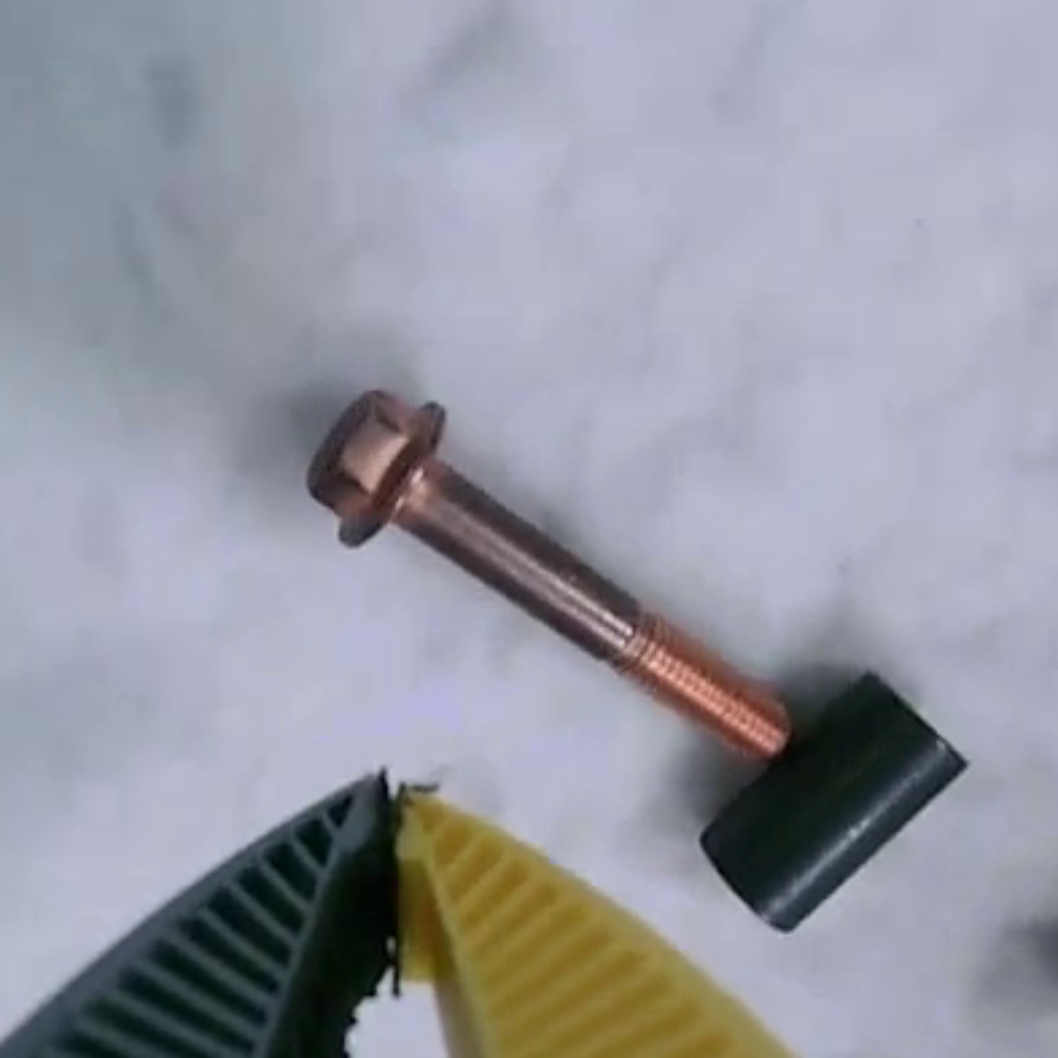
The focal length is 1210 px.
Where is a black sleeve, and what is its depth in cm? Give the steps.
Location: (835, 798)
Opposite edges: (733, 888), (916, 717)
Apparent span = √((916 − 733)² + (888 − 717)²) = 250 px
Physical span ≈ 3.4 cm
Depth = focal length × physical span / apparent span = 1210 × 3.4 / 250 = 16.5 cm
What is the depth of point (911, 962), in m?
0.195
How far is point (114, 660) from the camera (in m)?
0.169
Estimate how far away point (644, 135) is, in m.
0.150
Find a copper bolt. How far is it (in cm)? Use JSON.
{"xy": [531, 569], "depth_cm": 15.6}
